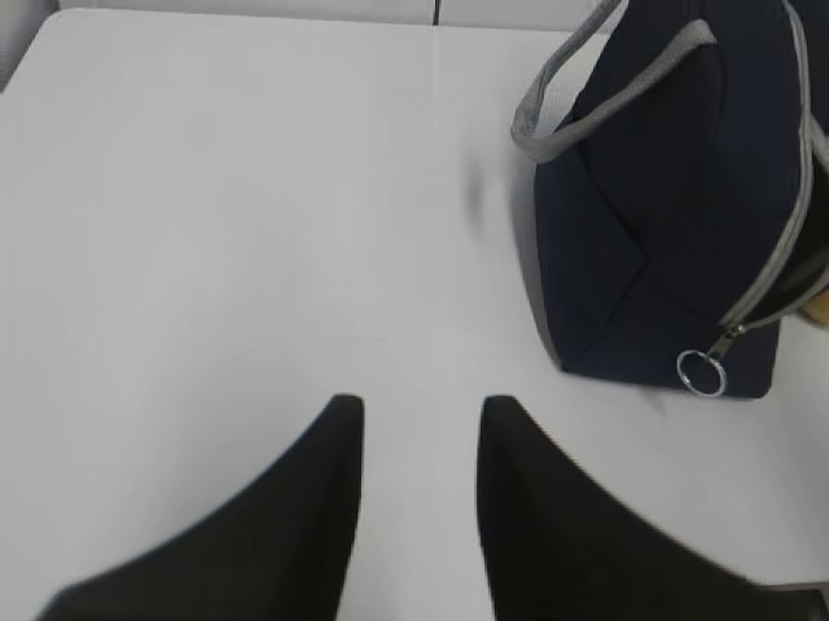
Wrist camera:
Input: Which side of the grey webbing handle @ (542,148) would you tap to send it toward the middle of the picture, left or right?
[A] left
[B] right
Output: [B]
Input: Laying a cloth over one half of the frame, right or left, which half leaves the part of the bag @ (683,171) covered?
[A] left
[B] right
Output: [B]
